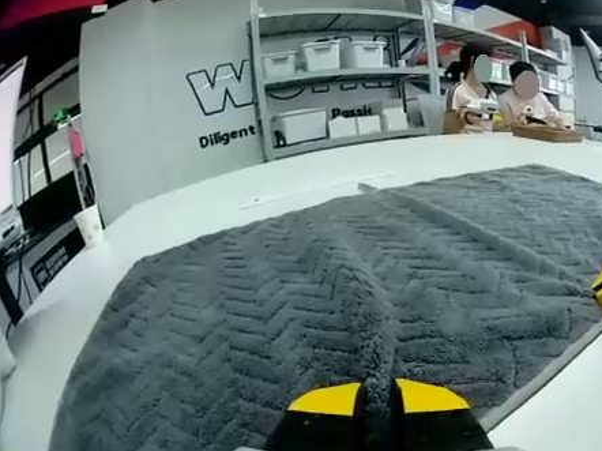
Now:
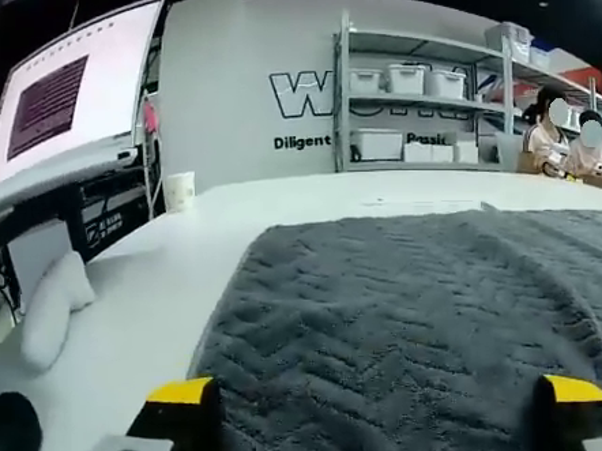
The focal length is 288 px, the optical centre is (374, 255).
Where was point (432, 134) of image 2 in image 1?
[357, 106]
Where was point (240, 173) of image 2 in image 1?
[170, 180]
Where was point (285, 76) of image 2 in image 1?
[202, 73]
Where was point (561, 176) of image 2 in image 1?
[489, 130]
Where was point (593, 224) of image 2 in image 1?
[496, 188]
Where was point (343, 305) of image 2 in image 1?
[139, 355]
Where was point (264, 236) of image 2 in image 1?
[130, 272]
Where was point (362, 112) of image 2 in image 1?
[284, 95]
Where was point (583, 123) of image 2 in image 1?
[516, 75]
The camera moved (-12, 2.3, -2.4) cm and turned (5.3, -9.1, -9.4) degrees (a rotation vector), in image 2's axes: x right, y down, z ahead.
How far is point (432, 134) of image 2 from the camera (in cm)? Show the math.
Same point in image 1: (357, 106)
Lens distortion: too large to triangulate
Depth ≈ 279.9 cm
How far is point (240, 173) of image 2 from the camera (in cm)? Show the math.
Same point in image 1: (170, 180)
Lens distortion: too large to triangulate
Depth ≈ 243.0 cm
